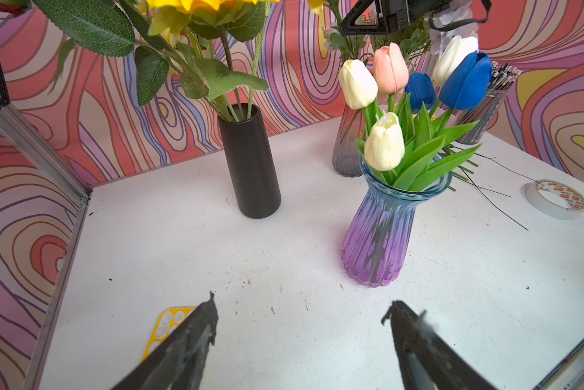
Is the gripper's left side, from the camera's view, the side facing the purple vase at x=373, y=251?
No
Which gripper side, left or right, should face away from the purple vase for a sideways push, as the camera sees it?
Left
